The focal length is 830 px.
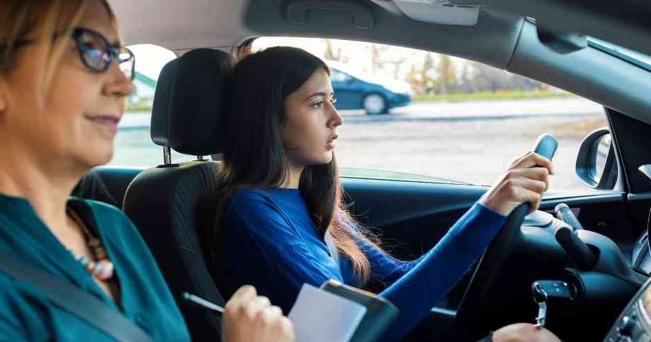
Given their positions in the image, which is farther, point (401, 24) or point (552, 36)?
point (401, 24)

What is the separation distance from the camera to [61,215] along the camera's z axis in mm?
1216

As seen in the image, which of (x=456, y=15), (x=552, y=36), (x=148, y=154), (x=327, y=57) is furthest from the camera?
(x=148, y=154)

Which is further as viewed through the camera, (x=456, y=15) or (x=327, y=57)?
(x=327, y=57)

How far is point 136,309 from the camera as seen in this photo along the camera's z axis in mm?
1213

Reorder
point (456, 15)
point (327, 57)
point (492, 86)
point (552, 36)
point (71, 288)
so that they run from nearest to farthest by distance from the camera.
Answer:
point (71, 288), point (552, 36), point (456, 15), point (327, 57), point (492, 86)

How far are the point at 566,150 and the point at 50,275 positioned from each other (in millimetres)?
5882

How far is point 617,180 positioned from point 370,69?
94.7 inches

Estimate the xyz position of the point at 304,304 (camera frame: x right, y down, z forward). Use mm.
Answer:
(-30, 192, 1192)

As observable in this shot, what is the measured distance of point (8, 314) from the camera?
1.01 meters

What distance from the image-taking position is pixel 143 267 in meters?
1.33

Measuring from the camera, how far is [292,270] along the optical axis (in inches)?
74.0

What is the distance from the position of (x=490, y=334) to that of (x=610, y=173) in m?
1.06

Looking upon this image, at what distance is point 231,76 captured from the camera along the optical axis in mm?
2154

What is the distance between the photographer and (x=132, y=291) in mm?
1237

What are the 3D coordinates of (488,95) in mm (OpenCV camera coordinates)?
(1687, -784, 8682)

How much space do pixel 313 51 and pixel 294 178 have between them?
365 millimetres

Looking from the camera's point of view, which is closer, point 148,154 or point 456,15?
point 456,15

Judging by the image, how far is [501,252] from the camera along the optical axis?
187 centimetres

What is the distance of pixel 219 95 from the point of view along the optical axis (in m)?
2.13

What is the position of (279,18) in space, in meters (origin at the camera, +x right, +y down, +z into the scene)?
(-0.13, -0.44, 2.43)

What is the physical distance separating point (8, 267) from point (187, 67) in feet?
3.72

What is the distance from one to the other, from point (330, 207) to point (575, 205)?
2.87 ft
